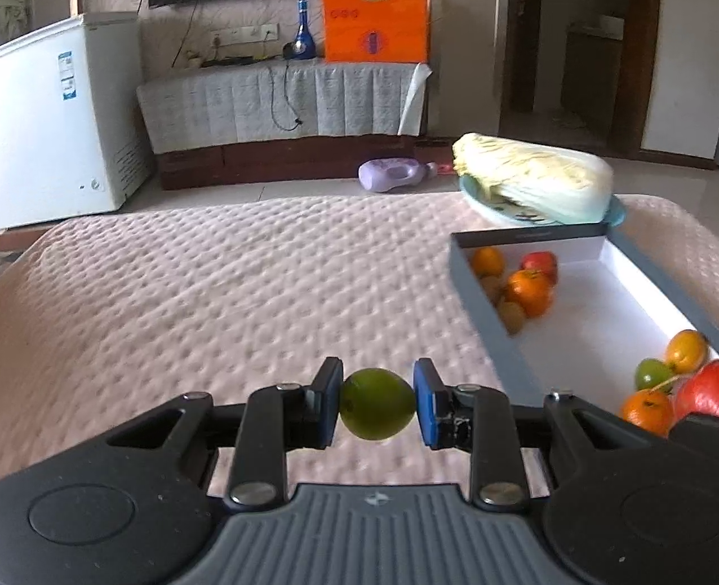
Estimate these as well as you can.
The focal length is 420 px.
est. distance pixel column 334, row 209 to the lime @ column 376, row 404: 15.0 inches
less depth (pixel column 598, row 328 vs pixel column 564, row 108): pixel column 598, row 328
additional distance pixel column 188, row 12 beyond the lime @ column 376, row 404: 58.7 inches
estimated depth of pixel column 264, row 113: 62.9 inches
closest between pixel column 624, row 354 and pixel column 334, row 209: pixel column 624, row 354
